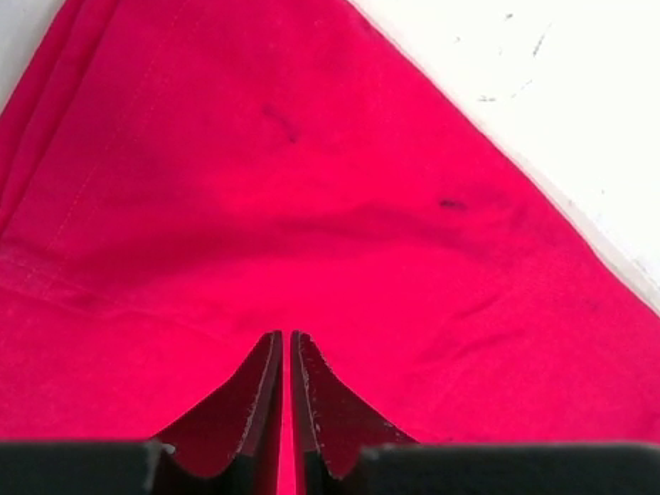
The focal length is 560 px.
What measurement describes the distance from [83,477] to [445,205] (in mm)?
215

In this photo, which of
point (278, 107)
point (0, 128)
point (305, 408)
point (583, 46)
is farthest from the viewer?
point (583, 46)

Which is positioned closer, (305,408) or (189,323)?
(305,408)

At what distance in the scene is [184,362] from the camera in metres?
0.213

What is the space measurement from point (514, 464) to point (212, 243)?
17.6cm

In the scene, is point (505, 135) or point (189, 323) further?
point (505, 135)

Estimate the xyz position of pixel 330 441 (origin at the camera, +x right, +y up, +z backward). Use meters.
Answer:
(0.000, -0.027, -0.077)

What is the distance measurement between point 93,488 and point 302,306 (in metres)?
0.194

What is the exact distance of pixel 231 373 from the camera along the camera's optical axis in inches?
8.57

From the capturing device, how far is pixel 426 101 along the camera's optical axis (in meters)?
0.214

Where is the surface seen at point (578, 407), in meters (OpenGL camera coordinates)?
(0.144, -0.093, -0.327)

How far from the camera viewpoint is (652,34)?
249 mm

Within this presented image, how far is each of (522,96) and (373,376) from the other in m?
0.134

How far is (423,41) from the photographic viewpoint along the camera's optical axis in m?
0.207

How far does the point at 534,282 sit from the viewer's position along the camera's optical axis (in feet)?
0.895

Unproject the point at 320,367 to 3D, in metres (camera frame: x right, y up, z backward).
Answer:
(-0.002, -0.025, -0.114)

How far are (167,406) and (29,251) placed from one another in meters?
0.082

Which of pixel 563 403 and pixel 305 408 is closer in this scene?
pixel 305 408

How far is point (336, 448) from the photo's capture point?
7.3 centimetres

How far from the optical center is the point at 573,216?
26.9 cm

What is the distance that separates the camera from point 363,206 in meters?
0.220

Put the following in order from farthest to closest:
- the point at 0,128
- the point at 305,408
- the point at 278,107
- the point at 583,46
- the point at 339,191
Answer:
the point at 583,46 → the point at 339,191 → the point at 278,107 → the point at 0,128 → the point at 305,408

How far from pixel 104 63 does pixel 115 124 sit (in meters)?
0.018
